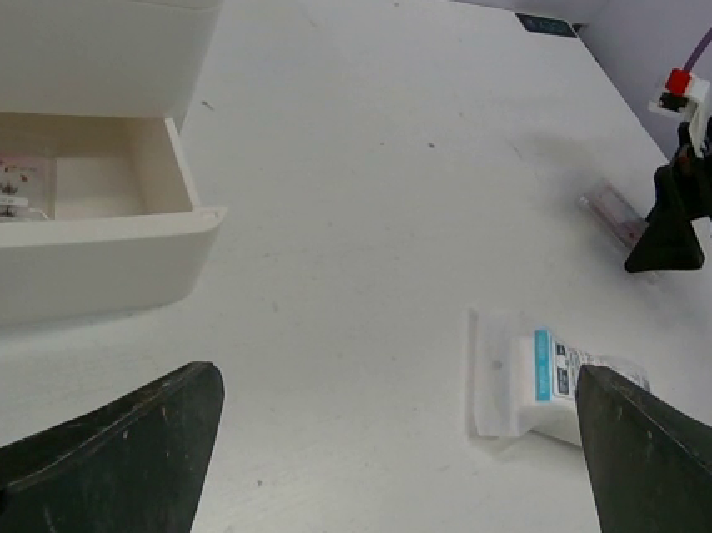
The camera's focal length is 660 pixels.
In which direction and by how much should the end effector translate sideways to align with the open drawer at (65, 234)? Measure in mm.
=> Left by 164 mm
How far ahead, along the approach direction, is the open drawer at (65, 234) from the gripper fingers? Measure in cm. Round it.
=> 14 cm
